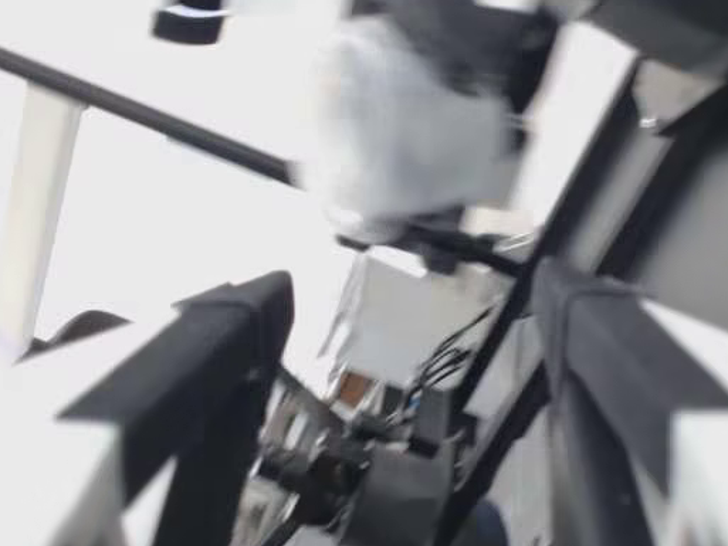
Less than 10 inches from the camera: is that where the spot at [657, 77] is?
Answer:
no
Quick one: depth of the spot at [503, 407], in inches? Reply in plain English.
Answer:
Along the camera's viewing axis, the spot at [503, 407] is 28.1 inches out.
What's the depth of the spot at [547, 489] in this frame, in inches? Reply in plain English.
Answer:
From the lens, the spot at [547, 489] is about 23.9 inches away.
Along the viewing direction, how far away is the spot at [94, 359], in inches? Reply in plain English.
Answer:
Along the camera's viewing axis, the spot at [94, 359] is 3.3 inches out.
